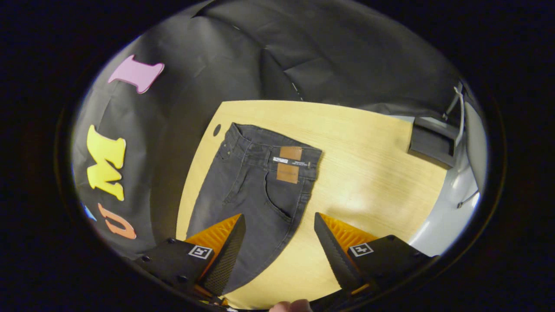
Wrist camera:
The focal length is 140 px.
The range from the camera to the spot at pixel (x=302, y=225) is 19.6 cm.
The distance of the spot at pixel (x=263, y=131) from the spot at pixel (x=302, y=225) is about 22.6 cm.
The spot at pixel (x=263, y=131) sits 30.0 cm from the camera.
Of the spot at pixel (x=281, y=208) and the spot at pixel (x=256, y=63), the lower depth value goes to the spot at pixel (x=281, y=208).
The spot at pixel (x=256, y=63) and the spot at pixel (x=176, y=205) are 92.4 cm apart.
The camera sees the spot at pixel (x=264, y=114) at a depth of 33.3 cm.
